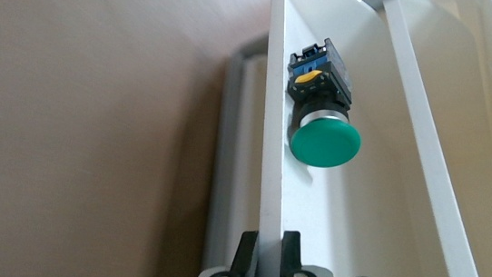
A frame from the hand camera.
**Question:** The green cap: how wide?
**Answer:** Roughly 3.8 cm.

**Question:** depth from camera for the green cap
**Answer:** Around 19.5 cm.

